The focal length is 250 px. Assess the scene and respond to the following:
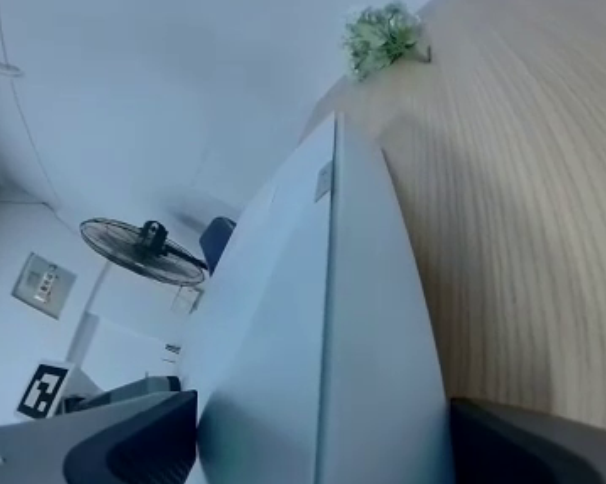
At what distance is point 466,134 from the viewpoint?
169 mm

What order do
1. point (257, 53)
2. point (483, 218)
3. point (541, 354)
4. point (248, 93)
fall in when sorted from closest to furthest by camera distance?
point (541, 354) < point (483, 218) < point (257, 53) < point (248, 93)

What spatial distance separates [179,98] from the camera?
847mm

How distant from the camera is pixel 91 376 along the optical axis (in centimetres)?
204.9

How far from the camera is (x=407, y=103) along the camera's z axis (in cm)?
27.2

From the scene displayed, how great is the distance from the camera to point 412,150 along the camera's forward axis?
0.218m

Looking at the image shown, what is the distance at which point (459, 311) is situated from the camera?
11.3cm

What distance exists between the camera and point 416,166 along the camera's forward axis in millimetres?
204

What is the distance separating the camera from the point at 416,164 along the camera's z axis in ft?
0.671

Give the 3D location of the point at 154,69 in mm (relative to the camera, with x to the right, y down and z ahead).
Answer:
(-511, -603, 758)

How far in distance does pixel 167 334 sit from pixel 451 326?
10.259 ft

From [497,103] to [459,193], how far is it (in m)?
0.088

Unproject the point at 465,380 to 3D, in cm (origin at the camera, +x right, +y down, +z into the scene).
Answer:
(7.4, 6.2, 9.3)

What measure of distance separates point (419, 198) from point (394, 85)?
0.811 feet

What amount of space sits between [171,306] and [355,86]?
2.908 metres

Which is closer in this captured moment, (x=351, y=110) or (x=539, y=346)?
(x=539, y=346)

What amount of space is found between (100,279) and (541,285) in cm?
316.8

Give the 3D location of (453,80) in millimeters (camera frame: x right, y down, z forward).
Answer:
(146, -168, 216)

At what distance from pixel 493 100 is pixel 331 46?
591 mm

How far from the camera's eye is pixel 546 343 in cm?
7.1

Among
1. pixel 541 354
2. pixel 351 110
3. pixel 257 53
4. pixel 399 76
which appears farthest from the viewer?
pixel 257 53

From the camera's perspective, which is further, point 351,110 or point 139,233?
point 139,233

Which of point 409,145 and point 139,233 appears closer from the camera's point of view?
point 409,145
